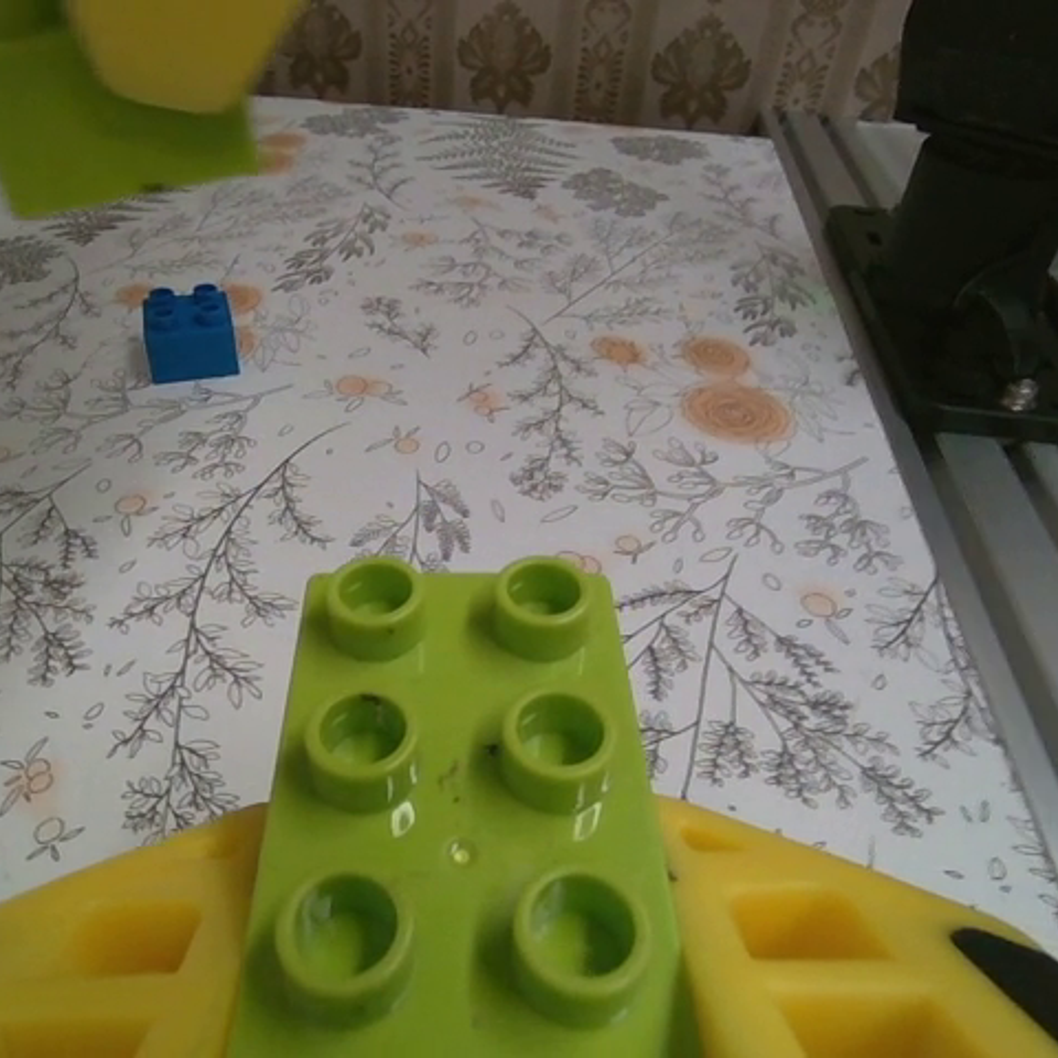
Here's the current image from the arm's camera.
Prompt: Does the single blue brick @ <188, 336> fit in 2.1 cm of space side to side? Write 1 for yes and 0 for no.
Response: 0

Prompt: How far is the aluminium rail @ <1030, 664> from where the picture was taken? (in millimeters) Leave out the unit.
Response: 224

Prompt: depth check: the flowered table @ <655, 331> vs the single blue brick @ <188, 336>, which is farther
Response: flowered table

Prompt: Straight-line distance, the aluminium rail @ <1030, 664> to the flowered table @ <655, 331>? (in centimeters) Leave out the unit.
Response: 18.8

